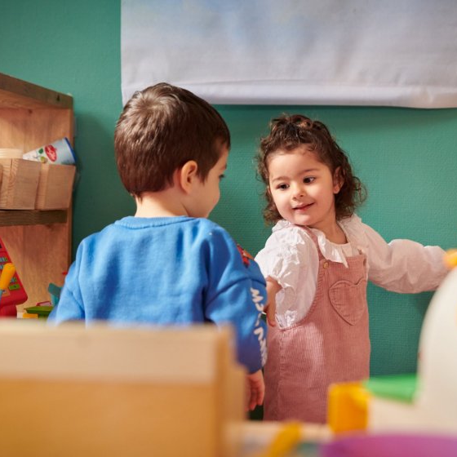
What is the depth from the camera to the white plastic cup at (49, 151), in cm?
193.5
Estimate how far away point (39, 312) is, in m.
1.76
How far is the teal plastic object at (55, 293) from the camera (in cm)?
176.1
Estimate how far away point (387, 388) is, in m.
0.79
